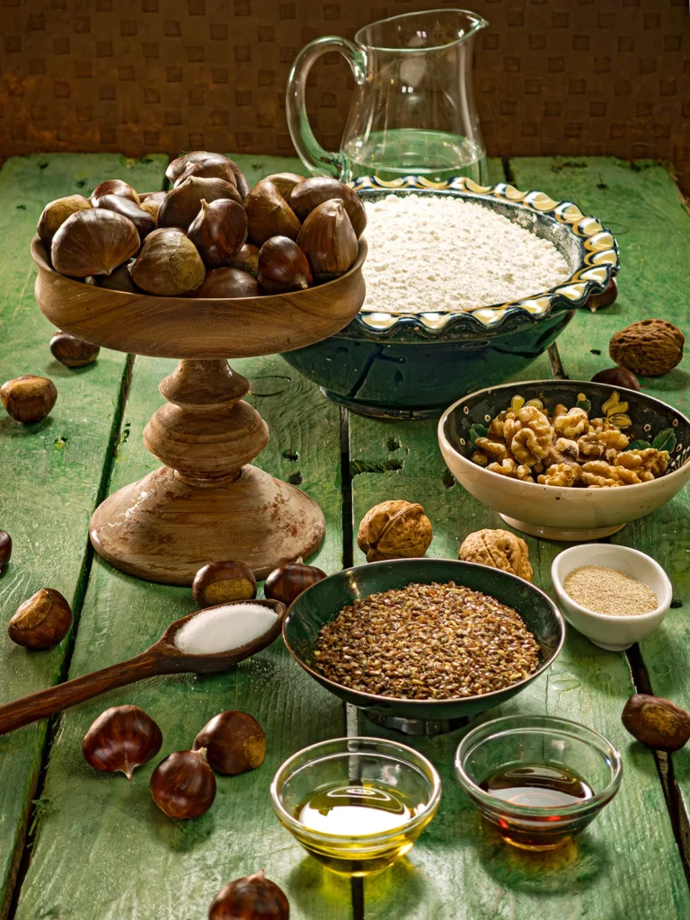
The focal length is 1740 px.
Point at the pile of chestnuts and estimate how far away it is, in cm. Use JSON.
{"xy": [206, 233], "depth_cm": 87.1}
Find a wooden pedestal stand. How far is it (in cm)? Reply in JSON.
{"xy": [202, 421], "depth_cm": 95.9}
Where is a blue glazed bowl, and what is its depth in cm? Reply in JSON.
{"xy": [459, 339], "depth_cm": 101.8}
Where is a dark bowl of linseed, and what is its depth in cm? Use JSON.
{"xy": [423, 639], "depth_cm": 85.8}
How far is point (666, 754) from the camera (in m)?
0.837
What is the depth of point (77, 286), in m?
0.870
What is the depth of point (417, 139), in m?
1.326
